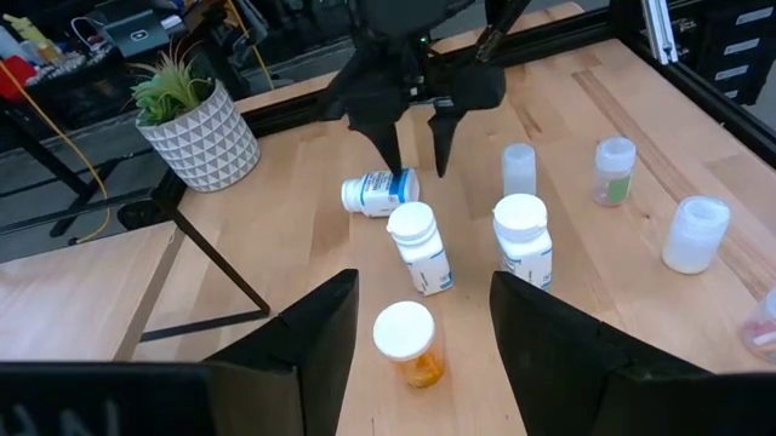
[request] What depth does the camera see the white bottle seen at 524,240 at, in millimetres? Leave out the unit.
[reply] 304
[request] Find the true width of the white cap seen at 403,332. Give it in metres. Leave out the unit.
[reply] 0.045
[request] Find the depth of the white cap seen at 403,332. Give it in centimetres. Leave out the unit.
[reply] 28.5
